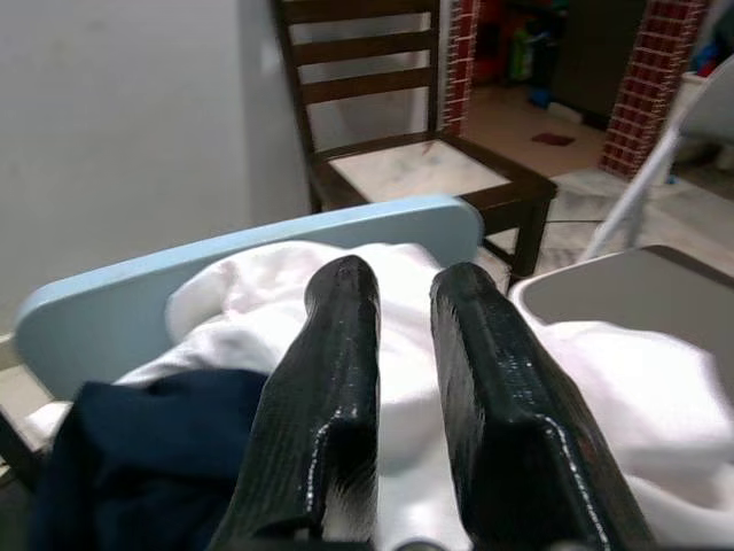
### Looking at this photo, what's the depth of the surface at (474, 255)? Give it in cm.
45.9 cm

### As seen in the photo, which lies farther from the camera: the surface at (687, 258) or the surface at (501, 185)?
the surface at (501, 185)

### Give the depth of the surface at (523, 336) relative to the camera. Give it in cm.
6.9 cm

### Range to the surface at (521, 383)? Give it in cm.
6.1 cm

